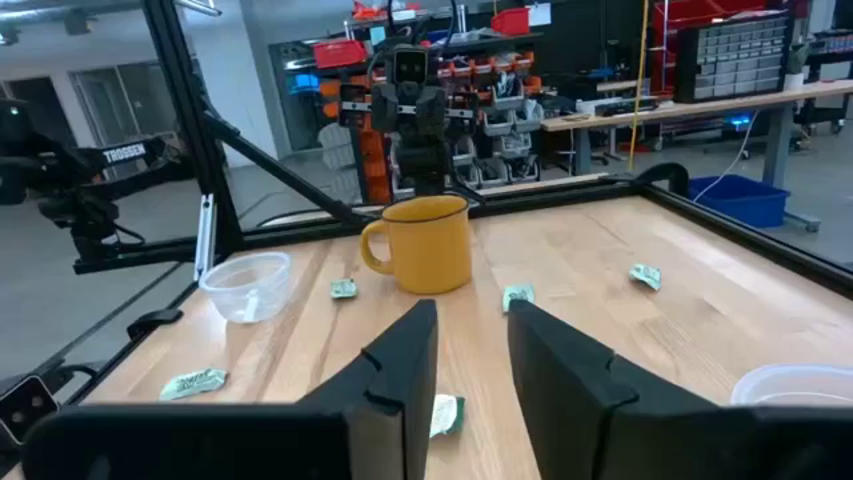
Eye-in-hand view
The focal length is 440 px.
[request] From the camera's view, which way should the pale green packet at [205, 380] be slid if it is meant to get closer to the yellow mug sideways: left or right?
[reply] right
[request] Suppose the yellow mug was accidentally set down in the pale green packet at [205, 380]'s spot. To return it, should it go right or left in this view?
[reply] right
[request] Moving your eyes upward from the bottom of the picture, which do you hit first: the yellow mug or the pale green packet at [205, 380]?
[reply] the pale green packet
